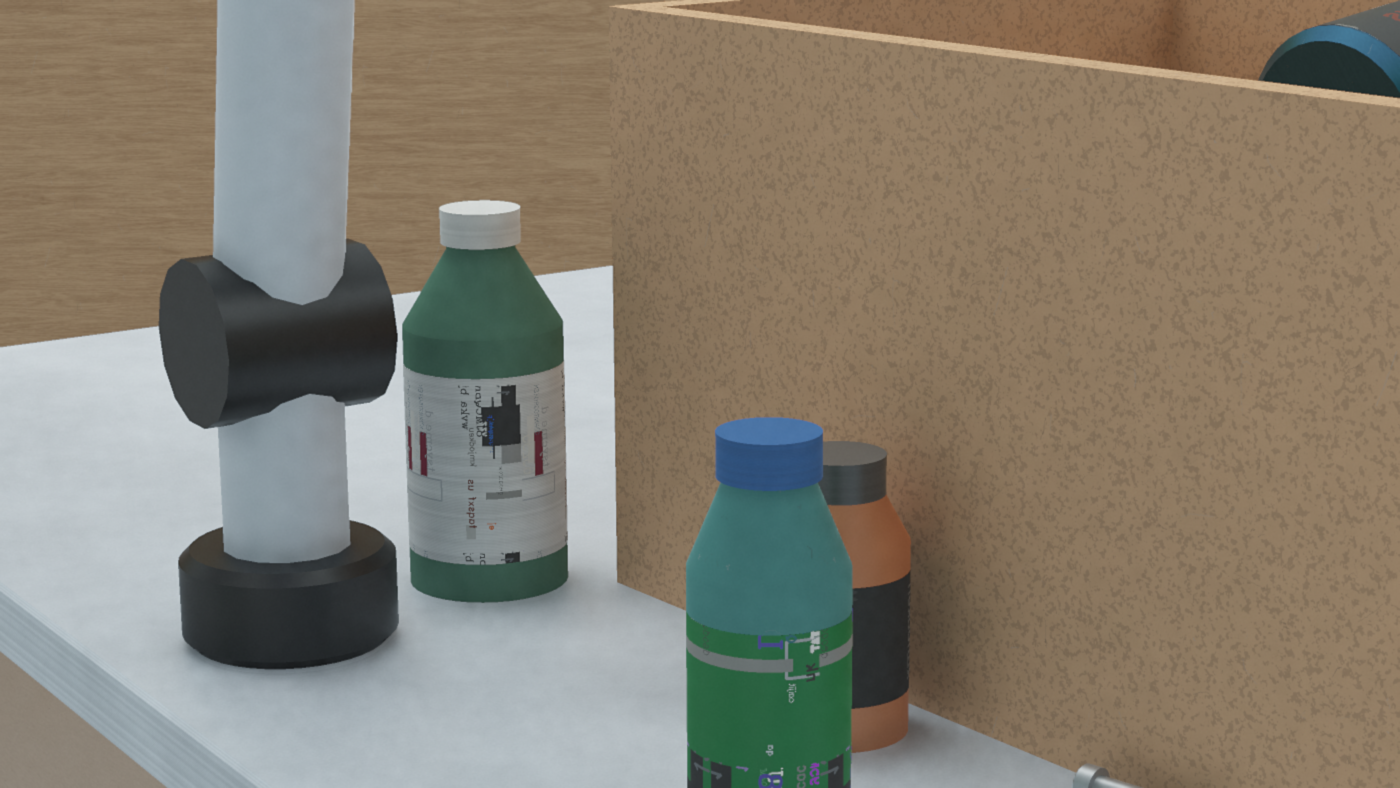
the bottle at column 485, row 418 breadth: 6.0 centimeters.
real length of the bottle at column 485, row 418: 15.0 centimeters.
the bottle at column 485, row 418 distance to camera: 96.6 centimeters.
